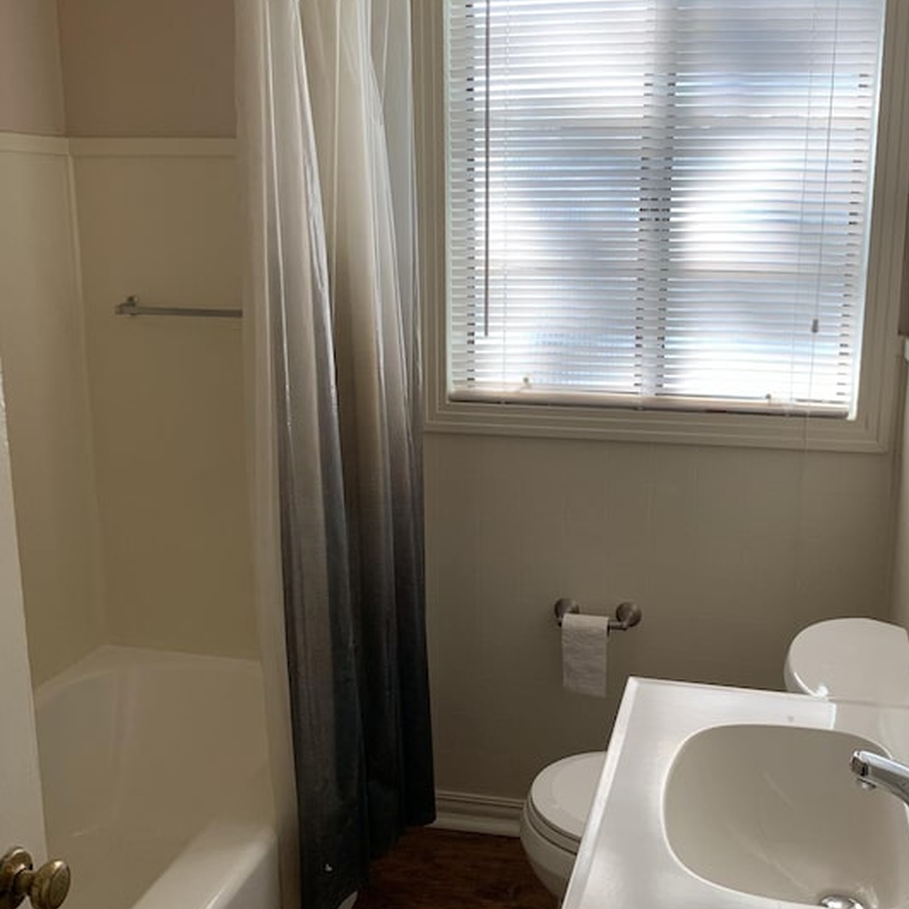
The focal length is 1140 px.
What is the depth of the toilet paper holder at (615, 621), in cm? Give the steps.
Edge pixels: (553, 613), (641, 619)
True span ≈ 22.1 cm
Apparent span = √((641 - 553)² + (619 - 613)²) = 88 px
Depth = focal length · true span / apparent span = 1140 · 22.1 / 88 = 286.3 cm
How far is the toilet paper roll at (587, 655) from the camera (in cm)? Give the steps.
Edge pixels: (585, 613), (582, 695)
True span ≈ 20.2 cm
Apparent span = √((585 - 582)² + (695 - 613)²) = 82 px
Depth = focal length · true span / apparent span = 1140 · 20.2 / 82 = 280.8 cm
